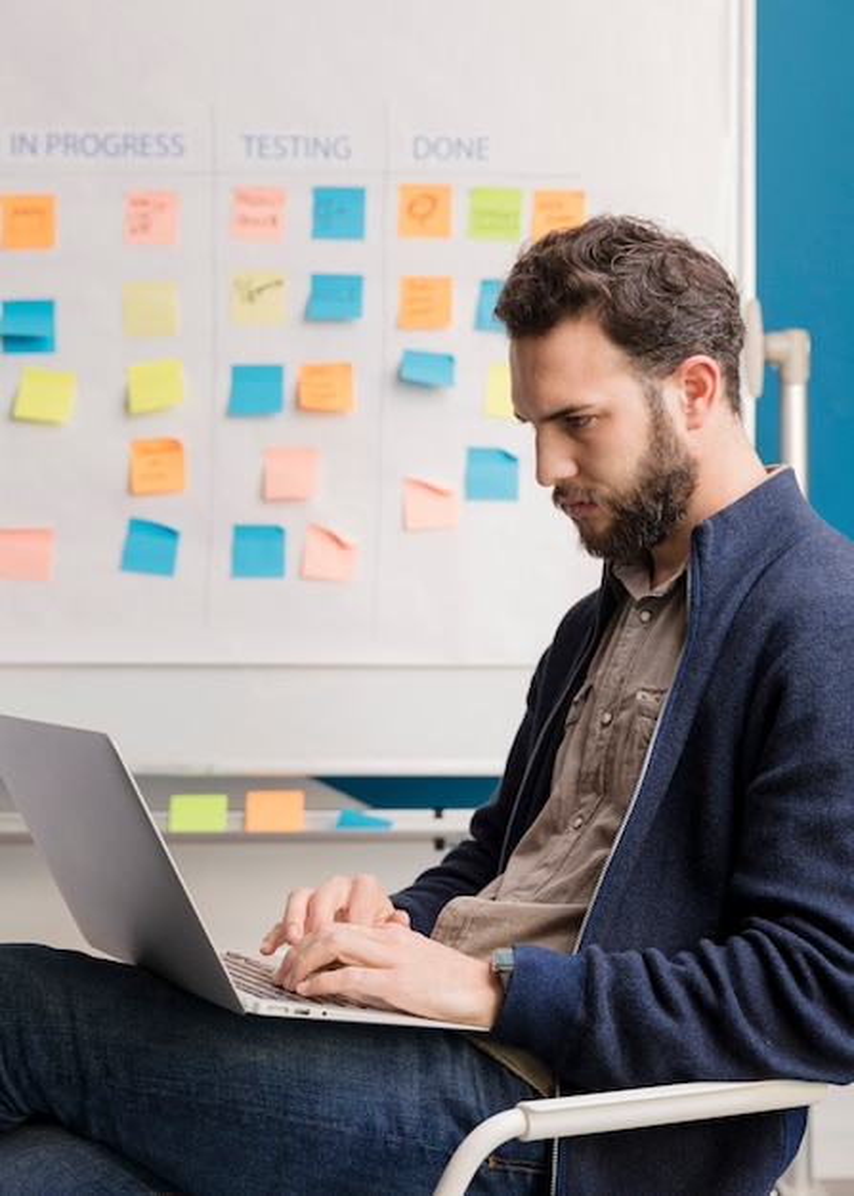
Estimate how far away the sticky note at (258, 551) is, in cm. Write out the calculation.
Endpoints: (231, 551), (285, 551)
Actual size ≈ 7.5 cm
Size in the image = 285 - 231 = 54 px
Focal length ≈ 1650 px
Distance from the camera = focal length · actual size / size in the image = 1650 · 7.5 / 54 = 229.2 cm
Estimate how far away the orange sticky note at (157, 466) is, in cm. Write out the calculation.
Endpoints: (129, 467), (186, 467)
Actual size ≈ 7.9 cm
Size in the image = 186 - 129 = 57 px
Distance from the camera = focal length · actual size / size in the image = 1650 · 7.9 / 57 = 228.7 cm
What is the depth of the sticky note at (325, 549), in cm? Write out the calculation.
Endpoints: (325, 527), (325, 581)
Actual size ≈ 7.6 cm
Size in the image = 581 - 527 = 54 px
Distance from the camera = focal length · actual size / size in the image = 1650 · 7.6 / 54 = 232.2 cm
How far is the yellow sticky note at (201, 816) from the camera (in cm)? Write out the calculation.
Endpoints: (168, 813), (227, 813)
Actual size ≈ 8.4 cm
Size in the image = 227 - 168 = 59 px
Distance from the camera = focal length · actual size / size in the image = 1650 · 8.4 / 59 = 234.9 cm
